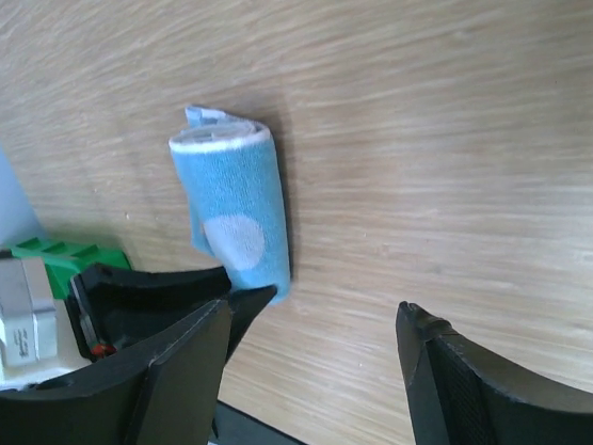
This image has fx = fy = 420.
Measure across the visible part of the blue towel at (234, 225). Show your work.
True span ≈ 13.1 cm
Opposite edges: (217, 110), (244, 290)
Span in the image = √((244 − 217)² + (290 − 110)²) = 182 px
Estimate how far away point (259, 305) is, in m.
0.317
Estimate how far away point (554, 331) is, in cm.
22.4
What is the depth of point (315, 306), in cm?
34.3
